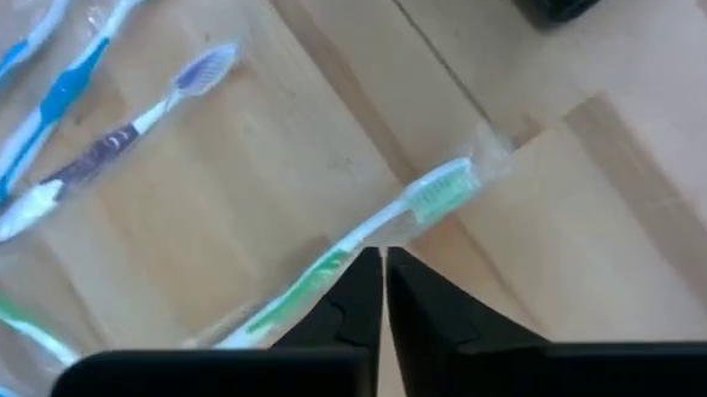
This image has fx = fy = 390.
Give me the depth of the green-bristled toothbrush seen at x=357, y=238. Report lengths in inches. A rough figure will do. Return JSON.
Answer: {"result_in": 7}
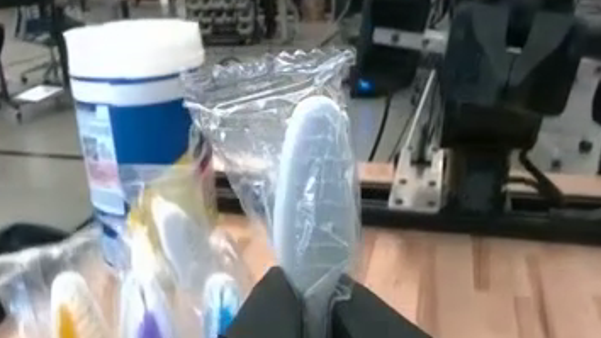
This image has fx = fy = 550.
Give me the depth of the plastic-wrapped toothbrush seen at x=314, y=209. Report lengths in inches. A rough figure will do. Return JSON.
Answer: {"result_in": 4}
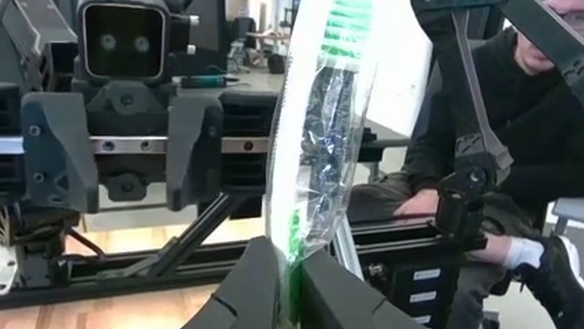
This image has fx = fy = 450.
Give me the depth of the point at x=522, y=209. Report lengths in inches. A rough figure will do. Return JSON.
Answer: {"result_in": 52}
